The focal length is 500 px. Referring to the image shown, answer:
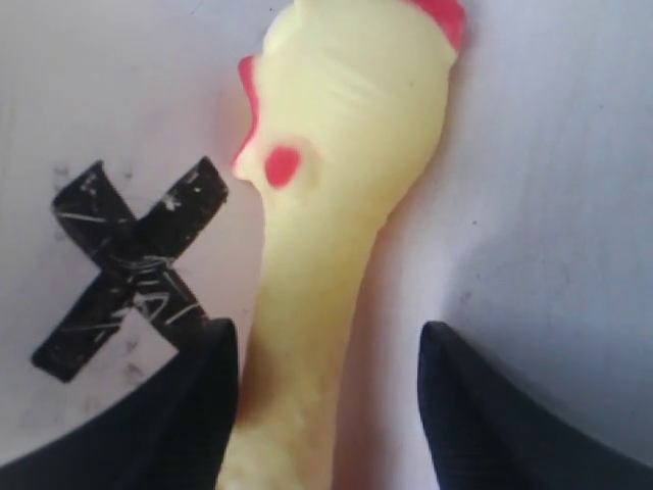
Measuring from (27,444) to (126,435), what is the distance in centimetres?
5.3

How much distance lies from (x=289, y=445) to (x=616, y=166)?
8.9 centimetres

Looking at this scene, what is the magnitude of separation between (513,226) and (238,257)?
0.245 ft

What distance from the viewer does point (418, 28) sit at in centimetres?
11.4

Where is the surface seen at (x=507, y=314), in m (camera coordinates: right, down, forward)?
(0.041, 0.021, 0.113)

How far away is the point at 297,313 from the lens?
0.112 m

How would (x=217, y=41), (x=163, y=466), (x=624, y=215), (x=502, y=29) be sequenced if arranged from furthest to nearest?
(x=217, y=41) → (x=502, y=29) → (x=624, y=215) → (x=163, y=466)

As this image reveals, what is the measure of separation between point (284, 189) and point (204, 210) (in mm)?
31

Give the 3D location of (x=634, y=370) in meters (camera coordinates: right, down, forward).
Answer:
(0.058, 0.028, 0.096)

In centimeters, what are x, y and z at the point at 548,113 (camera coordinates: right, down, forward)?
(4.9, -2.4, 11.2)

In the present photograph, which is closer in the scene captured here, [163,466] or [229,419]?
[163,466]

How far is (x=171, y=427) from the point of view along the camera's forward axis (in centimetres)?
7.4

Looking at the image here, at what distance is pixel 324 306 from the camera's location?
0.115 metres

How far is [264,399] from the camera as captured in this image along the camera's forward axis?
4.35 inches

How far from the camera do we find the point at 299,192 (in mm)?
112

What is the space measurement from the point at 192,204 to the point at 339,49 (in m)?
0.054

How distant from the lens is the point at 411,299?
13.1cm

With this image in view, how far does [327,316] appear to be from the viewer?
11.5cm

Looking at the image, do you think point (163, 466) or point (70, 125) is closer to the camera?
point (163, 466)

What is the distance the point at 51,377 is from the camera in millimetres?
109

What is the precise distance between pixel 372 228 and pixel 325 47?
0.140 feet

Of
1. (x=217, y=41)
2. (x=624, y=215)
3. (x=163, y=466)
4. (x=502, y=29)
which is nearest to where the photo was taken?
(x=163, y=466)

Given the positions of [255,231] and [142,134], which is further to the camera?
[255,231]
